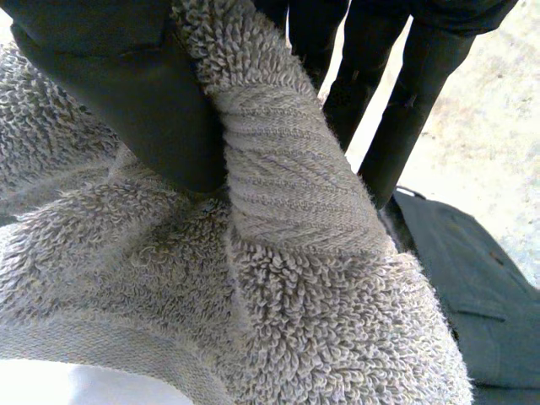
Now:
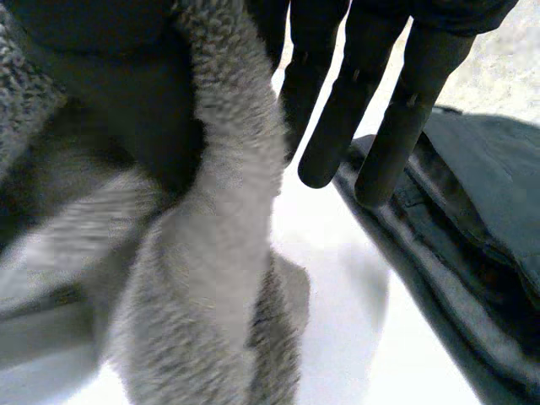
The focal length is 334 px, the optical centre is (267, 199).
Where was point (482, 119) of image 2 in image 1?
[437, 205]
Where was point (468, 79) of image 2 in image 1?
[437, 168]
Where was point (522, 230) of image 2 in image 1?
[443, 280]
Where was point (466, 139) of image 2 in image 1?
[424, 218]
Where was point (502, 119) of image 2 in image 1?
[450, 208]
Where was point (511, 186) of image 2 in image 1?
[444, 253]
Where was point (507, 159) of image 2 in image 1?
[445, 237]
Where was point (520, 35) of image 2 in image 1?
[478, 147]
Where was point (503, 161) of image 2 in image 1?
[443, 237]
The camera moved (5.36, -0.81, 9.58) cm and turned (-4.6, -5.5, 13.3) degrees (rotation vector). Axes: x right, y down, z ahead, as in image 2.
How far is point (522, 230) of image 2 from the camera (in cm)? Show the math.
In image 1: (443, 280)
Lens distortion: small
Corrected for the turn = (443, 280) rotated by (4.6, 5.5, -13.3) degrees = (496, 208)
Shift in x = 496 − 522 = -26 px
Pixels from centre = 496 − 267 = 229 px
Depth = (focal length × move right − pixels from centre × move ahead) ÷ shift = (334 × 5.36 − 229 × 9.58) ÷ (-26) = (1790.24 − 2193.82) ÷ (-26) = -403.58 ÷ (-26) = 15.5 cm
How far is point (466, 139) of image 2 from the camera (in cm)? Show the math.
In image 1: (424, 218)
Lens distortion: small
Corrected for the turn = (424, 218) rotated by (4.6, 5.5, -13.3) degrees = (462, 149)
Shift in y = 149 − 139 = 10 px
Pixels from centre = 149 − 199 = -50 px
Depth = (focal length × move down − pixels from centre × move ahead) ÷ shift = (334 × (-0.81) − (-50) × 9.58) ÷ 10 = (-270.54 − (-479)) ÷ 10 = 208.46 ÷ 10 = 20.8 cm
